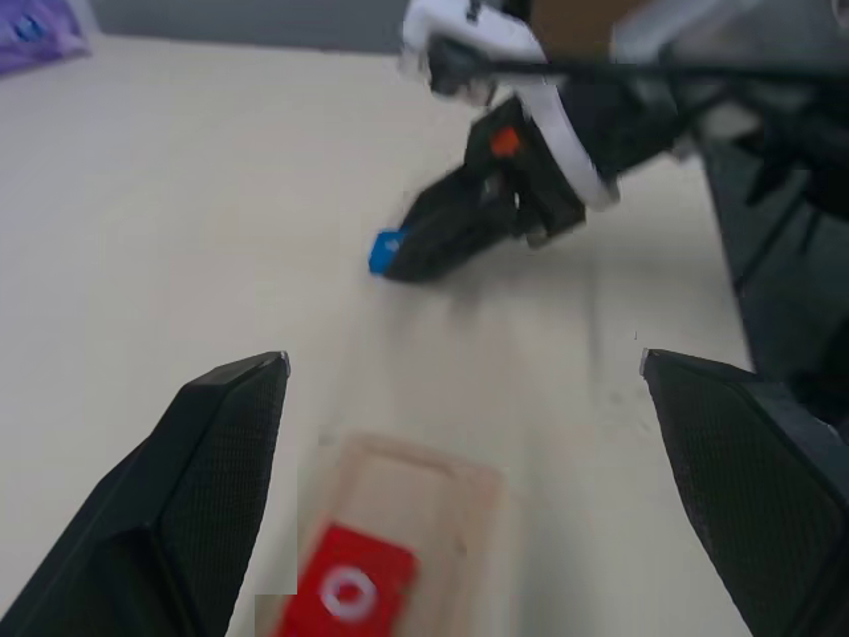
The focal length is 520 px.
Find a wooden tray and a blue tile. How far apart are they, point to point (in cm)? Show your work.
Wooden tray: at (425, 511), depth ≈ 18.0 cm
Blue tile: at (388, 252), depth ≈ 27.4 cm
Offset in the image plane ≈ 10.4 cm
Depth offset = 27.4 - 18.0 = 9.4 cm
Straight-line distance = sqrt(offset in the image plane^2 + depth offset^2) = sqrt(10.4^2 + 9.4^2) = 14.0 cm
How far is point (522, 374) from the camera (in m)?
0.23
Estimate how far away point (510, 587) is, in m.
0.16
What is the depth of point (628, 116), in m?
0.19
